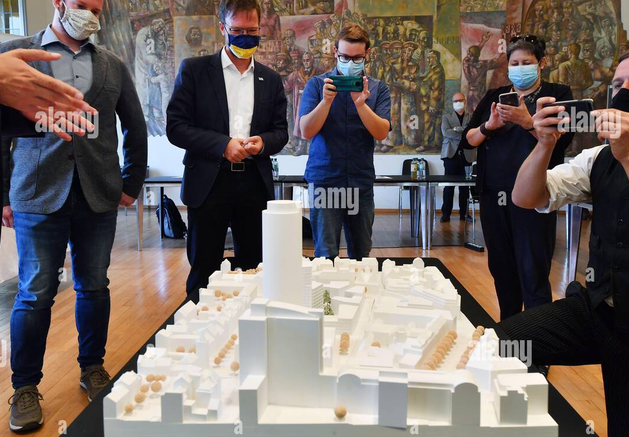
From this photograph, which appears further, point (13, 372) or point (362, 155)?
point (362, 155)

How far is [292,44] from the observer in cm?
1040

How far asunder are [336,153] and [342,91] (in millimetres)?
383

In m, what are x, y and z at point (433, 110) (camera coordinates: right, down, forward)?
(2.07, -1.87, 10.31)

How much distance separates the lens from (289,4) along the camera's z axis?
1035 cm

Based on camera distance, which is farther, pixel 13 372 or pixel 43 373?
pixel 43 373

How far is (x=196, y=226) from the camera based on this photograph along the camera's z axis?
310 cm

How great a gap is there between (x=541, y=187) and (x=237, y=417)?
4.83 feet

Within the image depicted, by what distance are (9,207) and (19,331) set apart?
0.57 meters

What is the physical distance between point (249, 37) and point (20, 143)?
1.23 m

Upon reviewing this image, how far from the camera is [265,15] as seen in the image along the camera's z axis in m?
10.4

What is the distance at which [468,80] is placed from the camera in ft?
33.5

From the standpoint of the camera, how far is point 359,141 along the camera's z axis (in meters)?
3.59

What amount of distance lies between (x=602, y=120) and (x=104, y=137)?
84.3 inches

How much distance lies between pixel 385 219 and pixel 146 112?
15.5 feet

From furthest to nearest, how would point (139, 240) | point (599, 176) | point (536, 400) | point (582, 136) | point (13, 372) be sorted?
point (582, 136)
point (139, 240)
point (13, 372)
point (599, 176)
point (536, 400)

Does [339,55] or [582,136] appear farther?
[582,136]

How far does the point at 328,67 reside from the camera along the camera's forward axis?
10.4 meters

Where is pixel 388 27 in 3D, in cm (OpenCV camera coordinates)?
(128, -327, 1022)

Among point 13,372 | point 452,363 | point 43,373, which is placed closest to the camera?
point 452,363

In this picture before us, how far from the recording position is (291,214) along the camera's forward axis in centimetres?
154

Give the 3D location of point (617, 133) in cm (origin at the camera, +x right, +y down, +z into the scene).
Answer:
(87, -24, 169)

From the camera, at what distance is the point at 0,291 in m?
5.22
